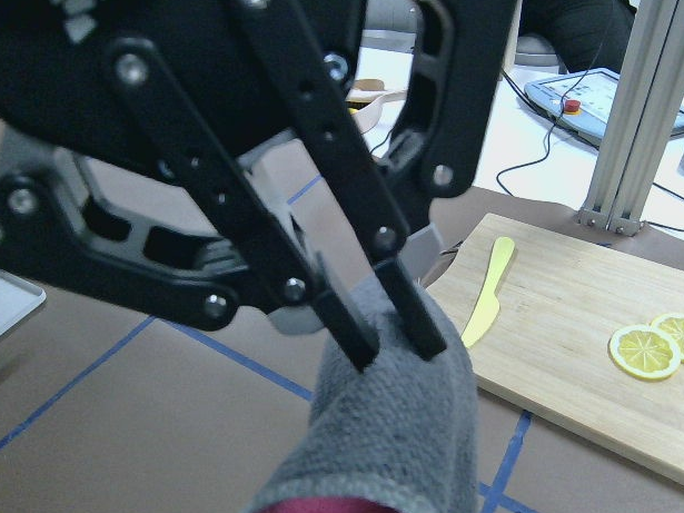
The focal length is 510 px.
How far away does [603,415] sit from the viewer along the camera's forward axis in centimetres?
43.2

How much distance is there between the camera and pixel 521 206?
68.4cm

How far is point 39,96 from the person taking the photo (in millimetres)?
101

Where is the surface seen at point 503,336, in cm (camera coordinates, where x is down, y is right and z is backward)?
(7.9, 15.8, -50.4)

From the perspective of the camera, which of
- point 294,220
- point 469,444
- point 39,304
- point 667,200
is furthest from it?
point 667,200

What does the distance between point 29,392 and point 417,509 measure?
0.53 m

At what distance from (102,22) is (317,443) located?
10.4 cm

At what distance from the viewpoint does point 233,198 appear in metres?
0.11

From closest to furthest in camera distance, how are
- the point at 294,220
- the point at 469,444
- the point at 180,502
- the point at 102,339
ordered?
the point at 294,220 → the point at 469,444 → the point at 180,502 → the point at 102,339

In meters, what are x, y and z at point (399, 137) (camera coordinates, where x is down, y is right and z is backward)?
(-0.032, 0.015, -0.137)

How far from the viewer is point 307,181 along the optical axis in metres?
0.78

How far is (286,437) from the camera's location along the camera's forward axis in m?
0.46

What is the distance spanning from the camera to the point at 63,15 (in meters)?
0.09

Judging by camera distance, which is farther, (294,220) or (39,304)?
(39,304)

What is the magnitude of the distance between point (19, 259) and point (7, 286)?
2.096 feet

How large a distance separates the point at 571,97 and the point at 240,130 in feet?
3.71

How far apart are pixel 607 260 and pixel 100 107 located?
581 mm

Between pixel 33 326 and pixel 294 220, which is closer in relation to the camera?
pixel 294 220

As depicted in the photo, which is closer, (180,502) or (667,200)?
(180,502)

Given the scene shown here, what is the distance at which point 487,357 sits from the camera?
48.6 centimetres

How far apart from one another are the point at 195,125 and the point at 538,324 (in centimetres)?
47.4

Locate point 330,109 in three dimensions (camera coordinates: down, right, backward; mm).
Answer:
(-31, -2, -107)

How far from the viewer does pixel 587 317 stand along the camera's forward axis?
0.51 metres
